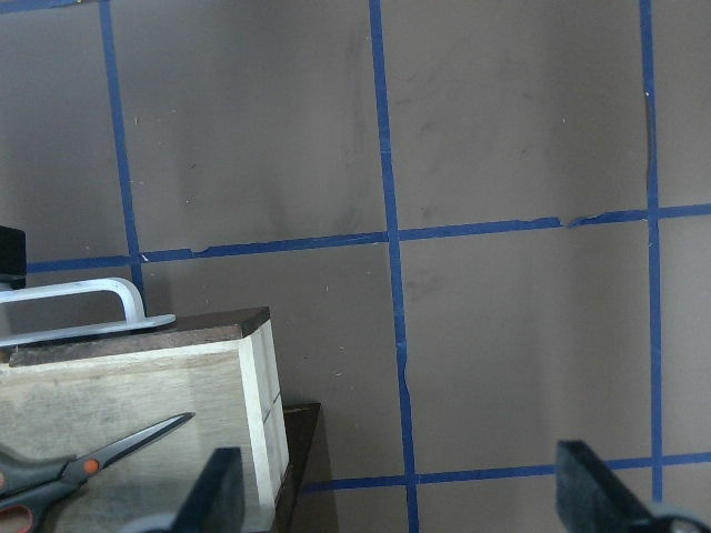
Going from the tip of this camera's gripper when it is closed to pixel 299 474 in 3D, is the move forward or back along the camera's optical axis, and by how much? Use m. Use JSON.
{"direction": "forward", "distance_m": 0.207}

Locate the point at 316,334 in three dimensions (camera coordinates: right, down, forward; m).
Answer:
(-0.039, 0.063, 0.488)

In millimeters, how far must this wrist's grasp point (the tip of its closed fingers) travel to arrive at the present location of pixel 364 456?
363

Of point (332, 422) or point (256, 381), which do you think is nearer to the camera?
point (256, 381)

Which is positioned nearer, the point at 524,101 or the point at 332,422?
the point at 524,101

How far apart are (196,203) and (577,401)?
1.325 ft

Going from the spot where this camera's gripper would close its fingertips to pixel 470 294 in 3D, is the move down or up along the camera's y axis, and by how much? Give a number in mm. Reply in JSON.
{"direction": "up", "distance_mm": 33}

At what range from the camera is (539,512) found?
50.3 cm

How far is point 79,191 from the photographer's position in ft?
1.56

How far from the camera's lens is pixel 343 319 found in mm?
486

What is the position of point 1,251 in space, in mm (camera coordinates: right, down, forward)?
(-211, -10, 306)

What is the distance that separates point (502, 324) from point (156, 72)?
0.39 m

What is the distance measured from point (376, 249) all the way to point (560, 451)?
13.57 inches

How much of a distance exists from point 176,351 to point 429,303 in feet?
0.79

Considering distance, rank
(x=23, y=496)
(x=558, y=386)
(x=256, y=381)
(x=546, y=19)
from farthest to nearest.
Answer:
(x=558, y=386) → (x=546, y=19) → (x=23, y=496) → (x=256, y=381)

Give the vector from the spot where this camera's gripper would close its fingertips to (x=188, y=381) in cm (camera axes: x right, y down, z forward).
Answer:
(-13.3, 2.3, 20.8)

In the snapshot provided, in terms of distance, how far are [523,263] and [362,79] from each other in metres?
0.22

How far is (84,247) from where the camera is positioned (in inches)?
19.00

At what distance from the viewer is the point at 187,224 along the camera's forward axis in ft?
1.57

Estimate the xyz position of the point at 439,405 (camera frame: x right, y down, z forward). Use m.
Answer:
(0.079, 0.132, 0.494)

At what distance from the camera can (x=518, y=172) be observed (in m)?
0.47

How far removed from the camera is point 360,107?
0.46 m

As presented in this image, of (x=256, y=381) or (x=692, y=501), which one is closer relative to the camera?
(x=256, y=381)

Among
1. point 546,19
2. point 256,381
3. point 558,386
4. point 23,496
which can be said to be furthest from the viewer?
point 558,386

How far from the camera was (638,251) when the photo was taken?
473mm

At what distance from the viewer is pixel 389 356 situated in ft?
1.60

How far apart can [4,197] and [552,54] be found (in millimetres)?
517
